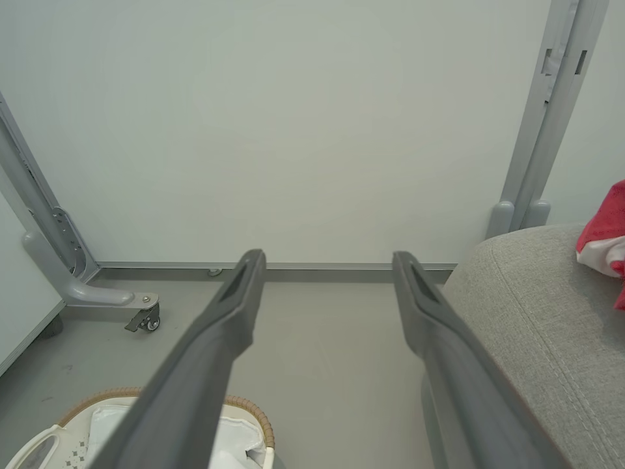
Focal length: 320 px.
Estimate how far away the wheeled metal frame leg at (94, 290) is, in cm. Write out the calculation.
Actual size ~ 27.8 cm
Opposite edges: (32, 257), (158, 324)
Apparent size = sqrt((158 - 32)**2 + (324 - 257)**2) = 143 px
Distance from the camera = focal length * actual size / apparent size = 320 * 27.8 / 143 = 62.2 cm
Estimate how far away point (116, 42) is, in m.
0.512
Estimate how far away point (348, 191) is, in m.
0.632
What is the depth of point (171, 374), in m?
0.067
